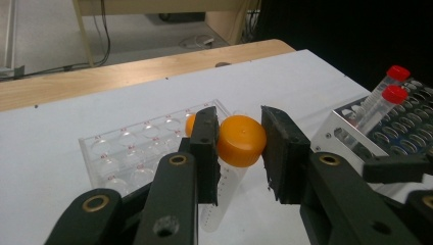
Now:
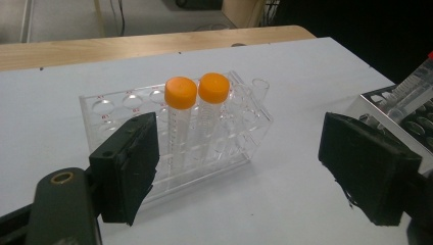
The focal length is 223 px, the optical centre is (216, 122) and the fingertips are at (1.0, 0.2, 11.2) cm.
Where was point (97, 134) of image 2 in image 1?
[98, 172]
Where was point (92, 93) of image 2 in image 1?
[89, 131]
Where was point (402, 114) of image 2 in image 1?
[369, 126]
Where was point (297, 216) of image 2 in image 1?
[284, 228]
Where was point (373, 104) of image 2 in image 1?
[343, 118]
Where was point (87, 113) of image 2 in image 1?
[87, 154]
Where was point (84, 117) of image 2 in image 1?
[84, 158]
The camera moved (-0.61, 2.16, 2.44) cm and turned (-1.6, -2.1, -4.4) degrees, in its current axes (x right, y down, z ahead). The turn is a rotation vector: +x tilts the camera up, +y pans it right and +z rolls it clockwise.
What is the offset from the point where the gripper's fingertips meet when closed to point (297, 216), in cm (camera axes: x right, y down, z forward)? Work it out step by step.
Match in image 1: (284, 228)
Lens distortion: small
Without the rotation = (284, 228) rotated by (1.6, 2.1, 4.4) degrees = (284, 227)
Shift in x = 284 − 297 = -13 px
Pixels from centre = 284 − 216 = 68 px
Depth = (focal length × move right − pixels from centre × move ahead) / shift = (223 × (-0.61) − 68 × 2.44) / (-13) = (-136.03 − 165.92) / (-13) = -301.95 / (-13) = 23.2 cm
Right of the camera ≈ 8.6 cm
Down from the camera ≈ 9.9 cm
From the fingertips = (right, down, depth) − fingertips = (8.6, 9.9, 23.2) − (1.0, 0.2, 11.2) = (7.6, 9.7, 12.0) cm
Between the fingers? no
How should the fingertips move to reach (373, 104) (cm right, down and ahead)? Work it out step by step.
Match in image 1: (343, 118)
Lens distortion: small
Without the rotation = (343, 118) rotated by (1.6, 2.1, 4.4) degrees = (354, 122)
Shift in x = 354 − 373 = -19 px
Pixels from centre = 354 − 216 = 138 px
Depth = (focal length × move right − pixels from centre × move ahead) / shift = (223 × (-0.61) − 138 × 2.44) / (-19) = (-136.03 − 336.72) / (-19) = -472.75 / (-19) = 24.9 cm
Right of the camera ≈ 17.8 cm
Down from the camera ≈ -2.0 cm
From the fingertips = (right, down, depth) − fingertips = (17.8, -2.0, 24.9) − (1.0, 0.2, 11.2) = (16.8, -2.2, 13.7) cm
Between the fingers? no
